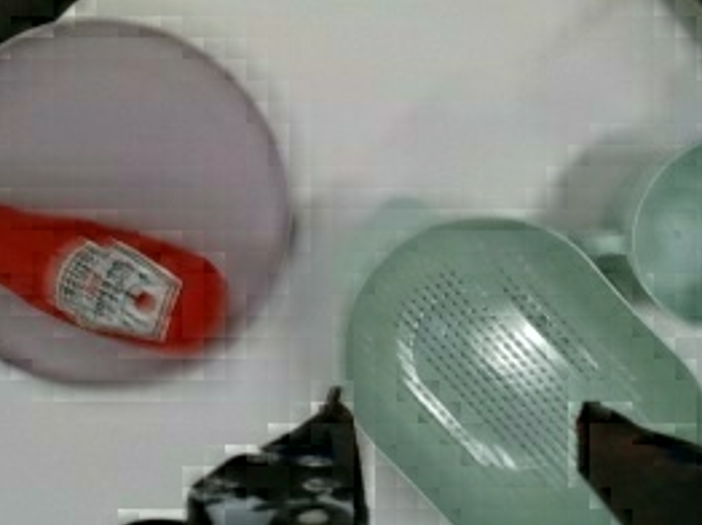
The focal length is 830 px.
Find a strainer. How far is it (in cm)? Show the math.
Pixel: (521, 387)
Edge pixels: (422, 489), (620, 298)
Size in pixels = √((620 − 422)² + (489 − 298)²) = 275 px
Real size ≈ 18.3 cm
Distance = focal length × real size ÷ size in pixels = 830 × 18.3 ÷ 275 = 55.2 cm
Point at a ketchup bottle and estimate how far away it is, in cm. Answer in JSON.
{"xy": [73, 277], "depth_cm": 50.2}
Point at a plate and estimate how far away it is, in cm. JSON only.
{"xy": [105, 105], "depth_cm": 56.4}
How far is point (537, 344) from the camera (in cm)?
56.0
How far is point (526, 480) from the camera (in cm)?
55.9
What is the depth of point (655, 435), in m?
0.155
